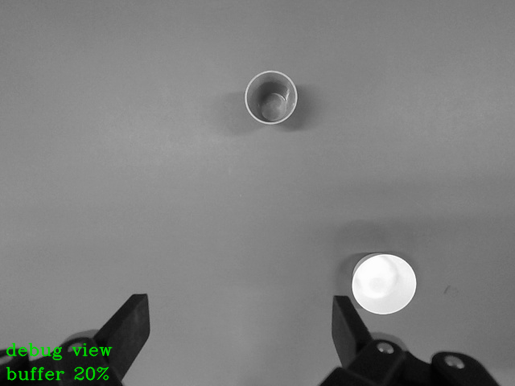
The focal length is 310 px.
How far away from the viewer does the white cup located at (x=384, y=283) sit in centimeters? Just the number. 60.8
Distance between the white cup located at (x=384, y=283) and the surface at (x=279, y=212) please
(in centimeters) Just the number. 25.1
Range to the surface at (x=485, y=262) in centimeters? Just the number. 60.0
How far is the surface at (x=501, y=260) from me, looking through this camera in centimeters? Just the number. 59.7
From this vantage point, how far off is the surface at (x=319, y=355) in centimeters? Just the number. 64.4
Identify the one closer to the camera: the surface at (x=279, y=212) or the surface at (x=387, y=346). surface at (x=387, y=346)
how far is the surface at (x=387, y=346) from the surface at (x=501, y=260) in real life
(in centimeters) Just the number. 65.5
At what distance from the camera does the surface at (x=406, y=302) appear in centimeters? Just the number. 59.7
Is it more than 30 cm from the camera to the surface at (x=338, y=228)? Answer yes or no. Yes.
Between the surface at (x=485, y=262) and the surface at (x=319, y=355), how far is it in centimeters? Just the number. 37.6
